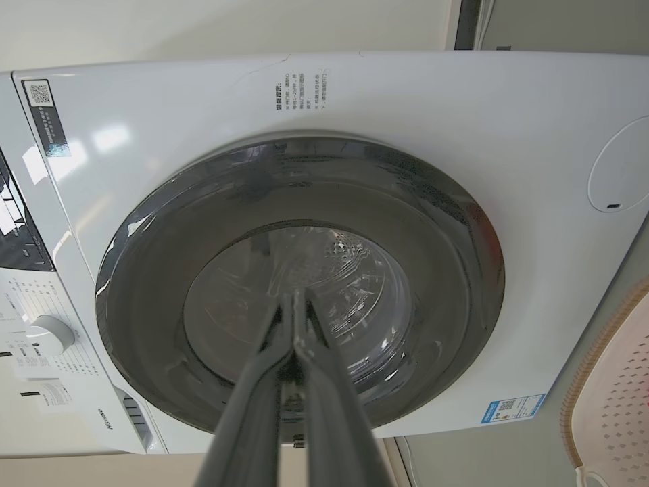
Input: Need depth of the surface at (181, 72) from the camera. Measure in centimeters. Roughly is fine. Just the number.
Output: 25
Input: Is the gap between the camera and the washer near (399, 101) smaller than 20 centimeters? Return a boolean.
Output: False
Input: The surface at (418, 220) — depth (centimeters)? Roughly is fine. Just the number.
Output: 29
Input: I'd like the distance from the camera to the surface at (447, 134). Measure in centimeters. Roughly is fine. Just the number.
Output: 30
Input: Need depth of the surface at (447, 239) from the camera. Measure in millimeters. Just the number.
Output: 305
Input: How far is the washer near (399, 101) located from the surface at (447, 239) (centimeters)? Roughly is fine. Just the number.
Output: 13
